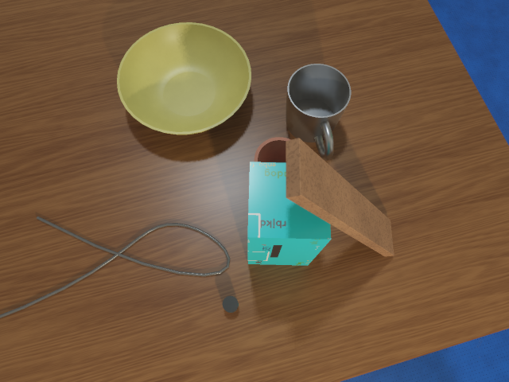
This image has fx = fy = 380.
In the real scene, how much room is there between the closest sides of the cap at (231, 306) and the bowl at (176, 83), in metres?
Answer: 0.188
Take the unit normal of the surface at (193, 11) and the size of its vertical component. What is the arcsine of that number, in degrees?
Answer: 90
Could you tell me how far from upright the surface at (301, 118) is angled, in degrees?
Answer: 2
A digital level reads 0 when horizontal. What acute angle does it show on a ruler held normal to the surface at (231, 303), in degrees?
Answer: 90
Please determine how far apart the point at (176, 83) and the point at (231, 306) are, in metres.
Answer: 0.299
